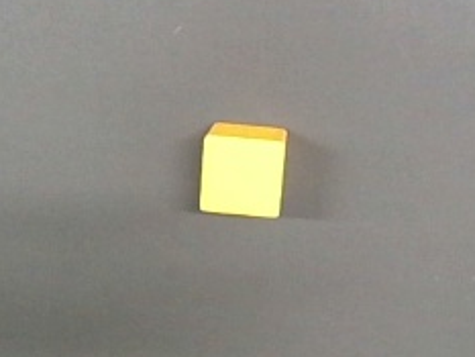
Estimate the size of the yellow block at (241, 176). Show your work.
Physical span ≈ 5.7 cm
Edge pixels: (238, 215), (246, 126)
Apparent span = √((246 - 238)² + (215 - 126)²) = 89 px
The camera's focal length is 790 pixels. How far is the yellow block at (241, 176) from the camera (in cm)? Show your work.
Distance from the camera = focal length · physical span / apparent span = 790 · 5.7 / 89 = 50.6 cm
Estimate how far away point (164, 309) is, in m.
0.571
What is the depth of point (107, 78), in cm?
53.7
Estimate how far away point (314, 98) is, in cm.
53.9
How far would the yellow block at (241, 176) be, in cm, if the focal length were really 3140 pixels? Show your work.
Distance from the camera = focal length · physical span / apparent span = 3140 · 5.7 / 89 = 201.1 cm
